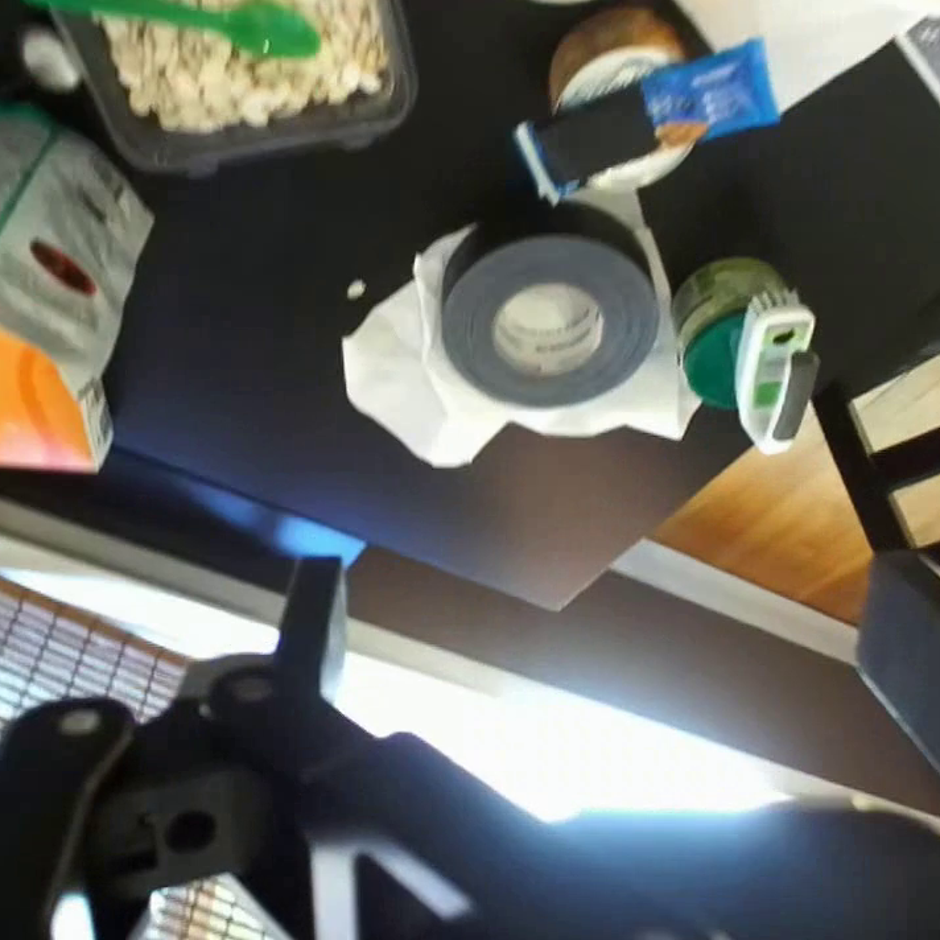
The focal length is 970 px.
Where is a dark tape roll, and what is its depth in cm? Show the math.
Pixel: (564, 251)
Endpoints: (441, 334), (649, 279)
Apparent span = sqrt((649 - 441)^2 + (334 - 279)^2) = 215 px
Physical span: about 14.9 cm
Depth = focal length * physical span / apparent span = 970 * 14.9 / 215 = 67.2 cm
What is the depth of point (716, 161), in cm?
63.9
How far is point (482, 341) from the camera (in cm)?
69.7
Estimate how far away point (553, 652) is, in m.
1.69
